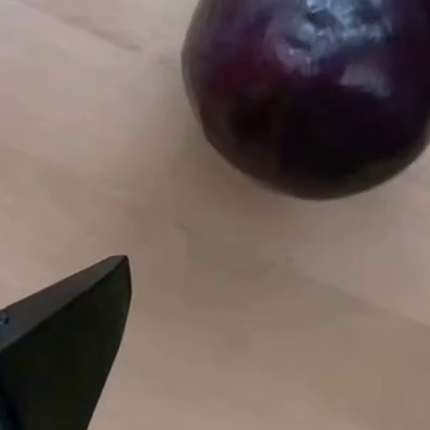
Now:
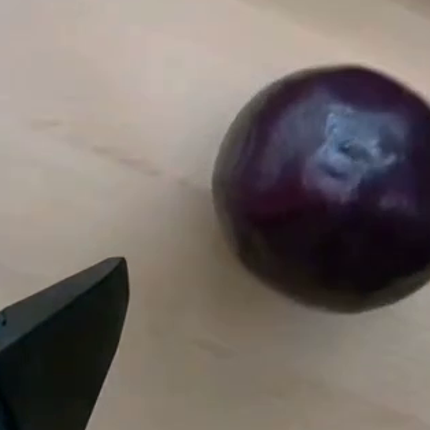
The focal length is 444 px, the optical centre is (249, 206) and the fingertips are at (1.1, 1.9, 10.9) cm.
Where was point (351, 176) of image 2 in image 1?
[314, 46]
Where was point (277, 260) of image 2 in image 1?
[236, 142]
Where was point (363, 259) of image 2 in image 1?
[326, 140]
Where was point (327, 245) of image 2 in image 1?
[290, 126]
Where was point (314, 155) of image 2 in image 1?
[277, 21]
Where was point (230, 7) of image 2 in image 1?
out of view
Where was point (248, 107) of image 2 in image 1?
out of view
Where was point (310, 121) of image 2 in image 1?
out of view
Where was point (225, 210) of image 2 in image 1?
[191, 87]
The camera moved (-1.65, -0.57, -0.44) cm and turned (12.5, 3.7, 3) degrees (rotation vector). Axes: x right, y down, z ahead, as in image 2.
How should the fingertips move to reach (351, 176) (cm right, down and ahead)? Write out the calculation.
Same point in image 1: (314, 46)
Lens distortion: small
With the camera's turn undone = (314, 46) rotated by (-12.5, -3.7, -3) degrees = (277, 147)
Shift in x = 277 - 351 = -74 px
Pixels from centre = 277 - 249 = 28 px
Depth = (focal length * move right - pixels from centre * move ahead) / shift = (444 * (-1.65) - 28 * (-0.44)) / (-74) = (-732.6 - (-12.32)) / (-74) = -720.28 / (-74) = 9.7 cm
Right of the camera = (x - centre x) * depth / focal length = (351 - 249) * 9.7 / 444 = 2.2 cm
Down from the camera = (y - centre y) * depth / focal length = (176 - 206) * 9.7 / 444 = -0.7 cm
Offset = (right, down, depth) - fingertips = (2.2, -0.7, 9.7) - (1.1, 1.9, 10.9) = (1.1, -2.6, -1.2) cm
If I closed now, would that point be between the fingertips? no
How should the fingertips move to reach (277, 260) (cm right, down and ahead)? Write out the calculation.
Same point in image 1: (236, 142)
Lens distortion: small
With the camera's turn undone = (236, 142) rotated by (-12.5, -3.7, -3) degrees = (207, 241)
Shift in x = 207 - 277 = -70 px
Pixels from centre = 207 - 249 = -42 px
Depth = (focal length * move right - pixels from centre * move ahead) / shift = (444 * (-1.65) - (-42) * (-0.44)) / (-70) = (-732.6 - 18.48) / (-70) = -751.08 / (-70) = 10.7 cm
Right of the camera = (x - centre x) * depth / focal length = (277 - 249) * 10.7 / 444 = 0.7 cm
Down from the camera = (y - centre y) * depth / focal length = (260 - 206) * 10.7 / 444 = 1.3 cm
Offset = (right, down, depth) - fingertips = (0.7, 1.3, 10.7) - (1.1, 1.9, 10.9) = (-0.4, -0.6, -0.2) cm
If I closed now, would that point be between the fingertips? yes
